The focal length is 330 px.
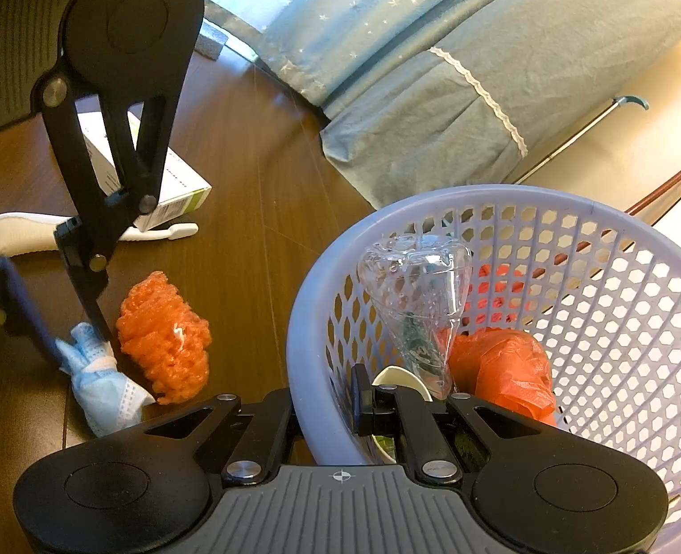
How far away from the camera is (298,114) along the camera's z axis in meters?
0.78

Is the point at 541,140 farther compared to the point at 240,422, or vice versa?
the point at 541,140

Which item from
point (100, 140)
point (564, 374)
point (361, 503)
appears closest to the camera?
point (361, 503)

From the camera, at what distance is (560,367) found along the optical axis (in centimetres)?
22.6

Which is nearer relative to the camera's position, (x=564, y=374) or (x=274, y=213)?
(x=564, y=374)

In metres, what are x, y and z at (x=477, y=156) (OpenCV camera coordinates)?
(0.320, -0.286, 0.701)

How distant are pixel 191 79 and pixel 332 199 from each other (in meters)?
0.34

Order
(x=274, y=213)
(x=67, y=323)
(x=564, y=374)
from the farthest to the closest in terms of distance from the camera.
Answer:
1. (x=274, y=213)
2. (x=564, y=374)
3. (x=67, y=323)

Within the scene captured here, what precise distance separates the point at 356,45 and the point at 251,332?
903 mm

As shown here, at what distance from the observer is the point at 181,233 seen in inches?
9.39

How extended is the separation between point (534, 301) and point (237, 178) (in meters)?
0.34

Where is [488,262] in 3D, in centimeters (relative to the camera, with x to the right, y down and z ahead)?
(10.3, -1.1, 21.6)

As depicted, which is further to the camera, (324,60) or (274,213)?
(324,60)

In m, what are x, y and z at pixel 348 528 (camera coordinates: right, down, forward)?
(0.001, 0.038, 0.040)

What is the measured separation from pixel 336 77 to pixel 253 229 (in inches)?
29.62

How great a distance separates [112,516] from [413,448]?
6.0cm

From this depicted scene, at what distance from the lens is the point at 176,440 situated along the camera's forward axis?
0.06 meters

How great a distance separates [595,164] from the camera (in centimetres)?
73.2

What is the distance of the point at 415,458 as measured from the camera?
0.191 feet

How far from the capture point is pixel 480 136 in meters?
0.68

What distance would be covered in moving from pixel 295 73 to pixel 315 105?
11.7 centimetres

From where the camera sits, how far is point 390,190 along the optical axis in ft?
2.55

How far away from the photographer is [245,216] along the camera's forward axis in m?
0.33
